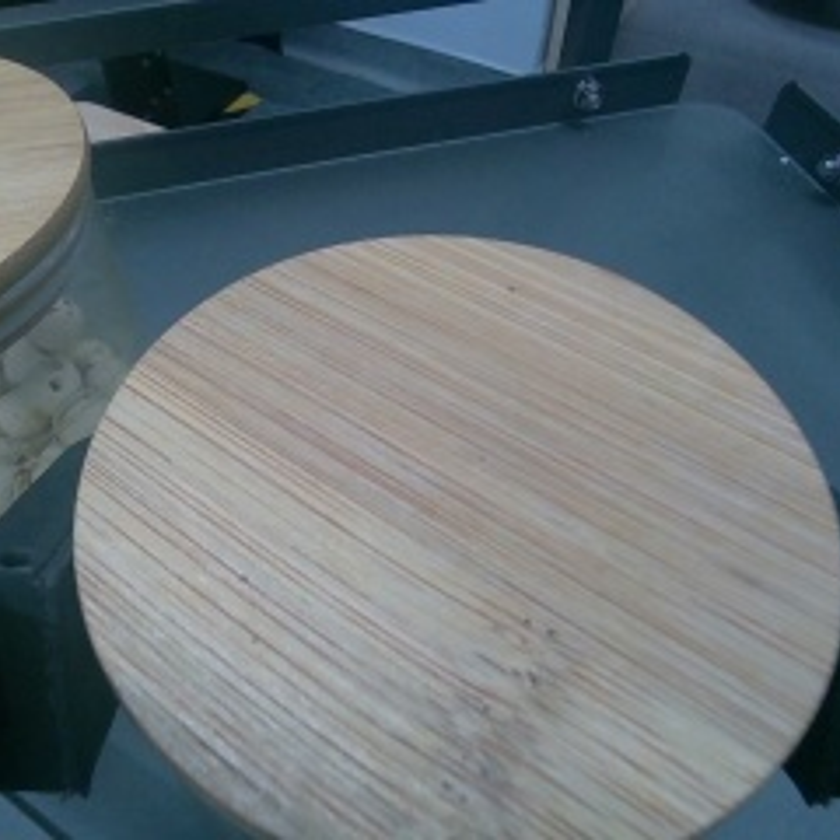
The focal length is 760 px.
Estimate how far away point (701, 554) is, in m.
0.066
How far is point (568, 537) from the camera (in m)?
0.067
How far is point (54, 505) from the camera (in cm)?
8.1
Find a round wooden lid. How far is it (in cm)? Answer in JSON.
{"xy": [460, 544], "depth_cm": 6.7}
